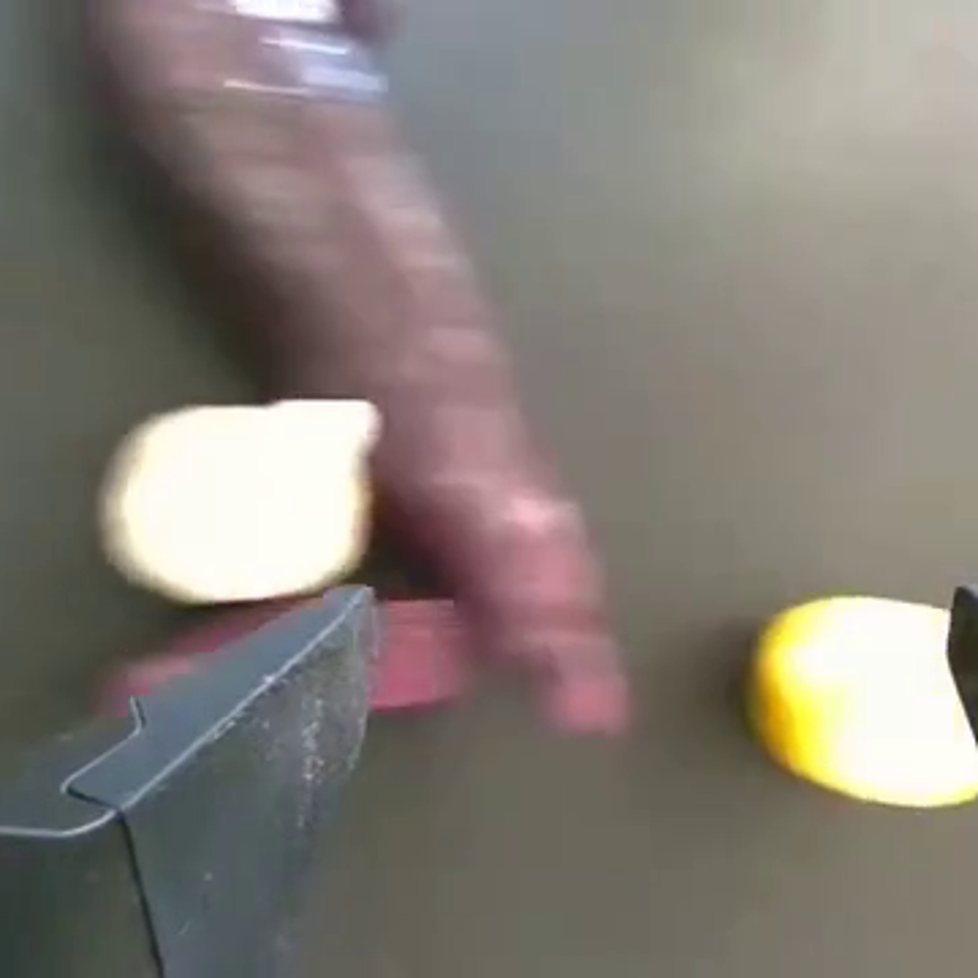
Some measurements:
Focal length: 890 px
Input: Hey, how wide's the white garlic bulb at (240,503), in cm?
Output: 3.4 cm
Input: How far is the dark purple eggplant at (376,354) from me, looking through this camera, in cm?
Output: 15.4 cm
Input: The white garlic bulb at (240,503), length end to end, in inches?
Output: 1.9 in
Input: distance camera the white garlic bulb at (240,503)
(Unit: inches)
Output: 5.8 in
